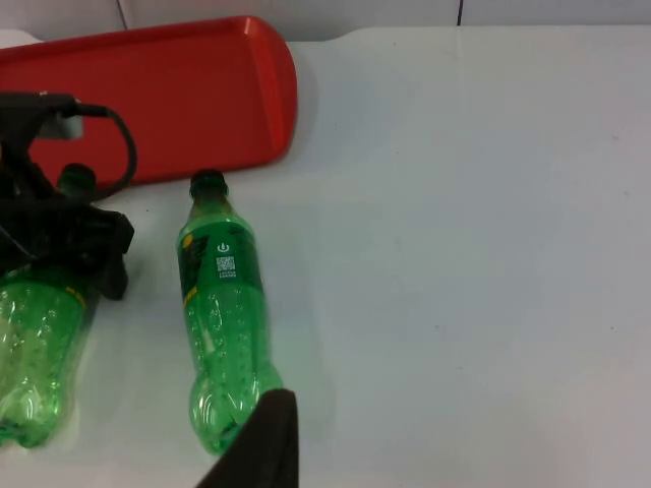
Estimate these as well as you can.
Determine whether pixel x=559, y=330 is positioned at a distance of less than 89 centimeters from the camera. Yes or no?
yes
